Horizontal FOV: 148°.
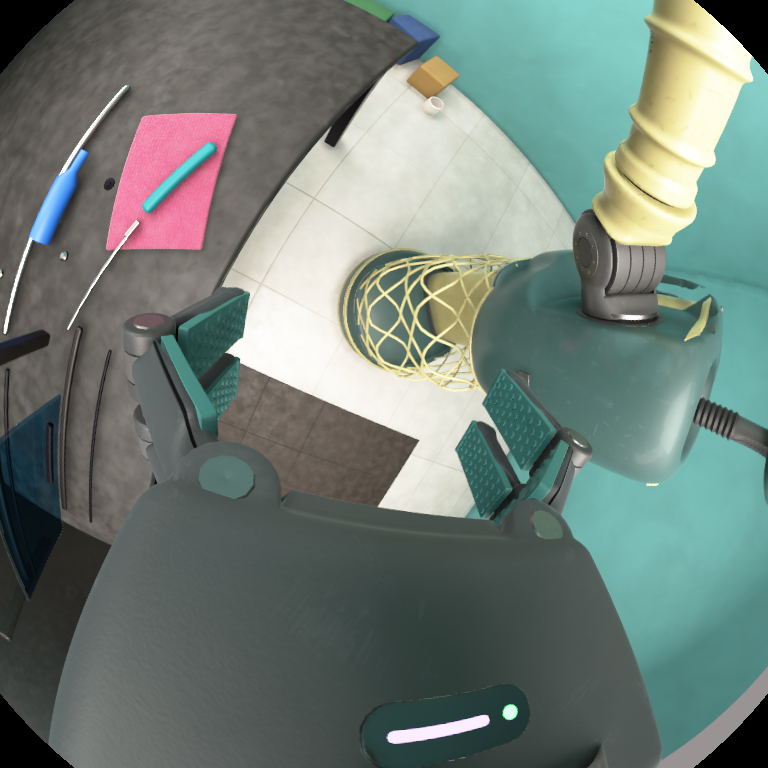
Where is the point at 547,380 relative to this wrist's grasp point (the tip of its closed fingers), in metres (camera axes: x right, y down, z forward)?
(0.264, -0.004, 0.288)

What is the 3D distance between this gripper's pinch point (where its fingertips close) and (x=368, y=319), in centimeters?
88.9

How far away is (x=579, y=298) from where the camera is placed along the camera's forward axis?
0.476 metres

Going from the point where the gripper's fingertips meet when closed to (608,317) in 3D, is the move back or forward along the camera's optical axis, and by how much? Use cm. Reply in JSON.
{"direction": "forward", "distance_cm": 20.1}

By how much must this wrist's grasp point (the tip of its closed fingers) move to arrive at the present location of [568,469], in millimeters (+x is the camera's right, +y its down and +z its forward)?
(64, 27, -54)

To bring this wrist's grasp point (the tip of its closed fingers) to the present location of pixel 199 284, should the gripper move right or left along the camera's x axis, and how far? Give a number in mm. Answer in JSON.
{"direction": "left", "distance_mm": 341}

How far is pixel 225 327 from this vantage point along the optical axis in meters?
0.091

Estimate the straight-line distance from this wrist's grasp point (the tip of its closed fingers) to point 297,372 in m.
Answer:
1.269

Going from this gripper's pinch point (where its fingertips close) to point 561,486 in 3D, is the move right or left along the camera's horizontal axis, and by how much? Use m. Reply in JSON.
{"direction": "right", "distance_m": 0.054}

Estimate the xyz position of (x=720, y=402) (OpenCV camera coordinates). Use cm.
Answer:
(189.9, 10.4, 89.0)

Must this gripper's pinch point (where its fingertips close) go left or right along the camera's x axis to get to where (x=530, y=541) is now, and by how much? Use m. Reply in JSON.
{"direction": "right", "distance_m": 0.033}

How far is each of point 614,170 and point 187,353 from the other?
16.33 inches

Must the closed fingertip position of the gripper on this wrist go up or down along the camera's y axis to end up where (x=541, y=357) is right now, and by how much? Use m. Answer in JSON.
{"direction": "up", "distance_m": 0.041}

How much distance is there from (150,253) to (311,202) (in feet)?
2.970

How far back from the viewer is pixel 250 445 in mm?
1341

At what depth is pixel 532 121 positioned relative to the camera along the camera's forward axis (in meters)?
1.080

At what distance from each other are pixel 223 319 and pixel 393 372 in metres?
1.038

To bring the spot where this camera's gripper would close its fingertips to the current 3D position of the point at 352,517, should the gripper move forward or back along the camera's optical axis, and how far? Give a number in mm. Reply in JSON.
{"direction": "back", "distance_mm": 87}

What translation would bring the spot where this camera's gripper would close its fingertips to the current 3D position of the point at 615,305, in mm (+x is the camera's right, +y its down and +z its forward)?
(334, -109, 191)

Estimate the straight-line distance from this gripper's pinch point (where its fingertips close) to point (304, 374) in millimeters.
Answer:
1275
